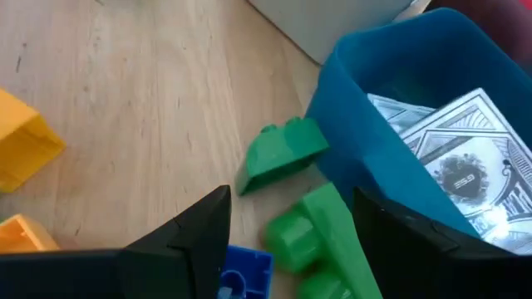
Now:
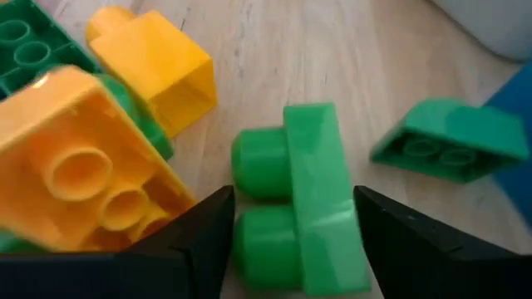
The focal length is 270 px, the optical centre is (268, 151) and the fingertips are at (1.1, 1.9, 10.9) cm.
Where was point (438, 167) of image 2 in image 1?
[279, 175]
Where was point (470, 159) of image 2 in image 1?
[294, 165]
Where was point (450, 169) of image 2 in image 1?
[289, 174]
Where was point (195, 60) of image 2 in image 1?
[25, 116]
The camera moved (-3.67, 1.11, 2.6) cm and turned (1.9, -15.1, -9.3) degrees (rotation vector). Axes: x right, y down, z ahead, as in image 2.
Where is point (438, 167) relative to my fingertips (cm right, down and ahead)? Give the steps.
Same point in image 1: (279, 175)
Lens distortion: small
Without the rotation = (279, 175) rotated by (-1.9, 15.1, 9.3) degrees = (348, 193)
Disparity in x = 348 - 438 = -90 px
Pixels from centre = 348 - 268 = 80 px
Depth = (focal length * move right - pixels from centre * move ahead) / disparity = (270 * (-3.67) - 80 * 2.6) / (-90) = (-990.9 - 208) / (-90) = -1198.9 / (-90) = 13.3 cm
Right of the camera = (x - centre x) * depth / focal length = (438 - 268) * 13.3 / 270 = 8.4 cm
Down from the camera = (y - centre y) * depth / focal length = (167 - 151) * 13.3 / 270 = 0.8 cm
From the fingertips = (right, down, depth) - fingertips = (8.4, 0.8, 13.3) - (1.1, 1.9, 10.9) = (7.3, -1.1, 2.4) cm
Would the fingertips close on that exact spot? no
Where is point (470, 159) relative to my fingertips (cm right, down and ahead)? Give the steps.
Same point in image 1: (294, 165)
Lens distortion: small
Without the rotation = (294, 165) rotated by (-1.9, 15.1, 9.3) degrees = (366, 185)
Disparity in x = 366 - 470 = -104 px
Pixels from centre = 366 - 268 = 98 px
Depth = (focal length * move right - pixels from centre * move ahead) / disparity = (270 * (-3.67) - 98 * 2.6) / (-104) = (-990.9 - 254.8) / (-104) = -1245.7 / (-104) = 12.0 cm
Right of the camera = (x - centre x) * depth / focal length = (470 - 268) * 12.0 / 270 = 9.0 cm
Down from the camera = (y - centre y) * depth / focal length = (159 - 151) * 12.0 / 270 = 0.4 cm
From the fingertips = (right, down, depth) - fingertips = (9.0, 0.4, 12.0) - (1.1, 1.9, 10.9) = (7.9, -1.5, 1.1) cm
Would the fingertips close on that exact spot? no
